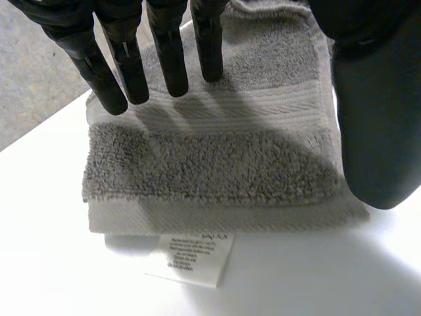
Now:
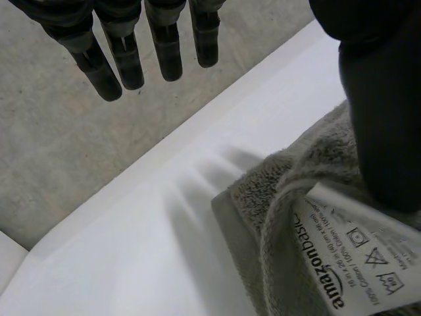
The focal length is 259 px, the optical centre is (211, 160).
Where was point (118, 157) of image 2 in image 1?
[36, 110]
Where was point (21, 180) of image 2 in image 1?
out of view
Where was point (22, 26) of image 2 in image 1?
out of view
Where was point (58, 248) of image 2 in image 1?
out of view
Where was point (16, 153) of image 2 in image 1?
out of view
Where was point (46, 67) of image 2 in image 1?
out of view
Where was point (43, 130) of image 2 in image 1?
out of view
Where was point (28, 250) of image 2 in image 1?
out of view
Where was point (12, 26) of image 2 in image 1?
out of view
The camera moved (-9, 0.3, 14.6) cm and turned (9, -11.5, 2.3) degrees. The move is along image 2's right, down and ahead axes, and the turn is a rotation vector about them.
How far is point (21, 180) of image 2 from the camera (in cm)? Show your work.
Same point in image 1: out of view, so can't triangulate
Estimated depth ≈ 46.9 cm
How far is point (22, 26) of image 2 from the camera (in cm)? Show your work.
Same point in image 1: out of view, so can't triangulate
Estimated depth ≈ 42.0 cm
